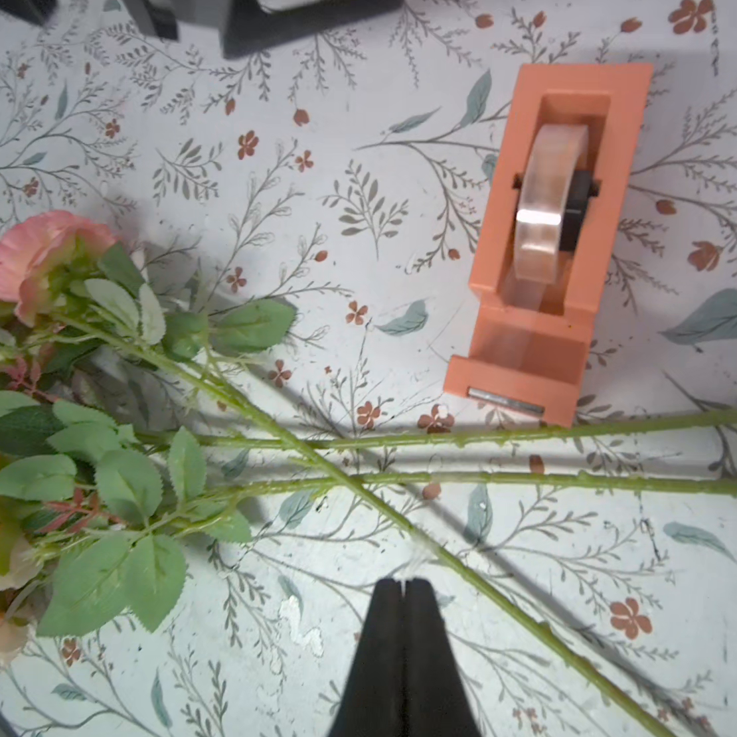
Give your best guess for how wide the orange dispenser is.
About 43 mm.

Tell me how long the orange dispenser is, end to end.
About 111 mm.

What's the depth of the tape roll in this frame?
About 140 mm.

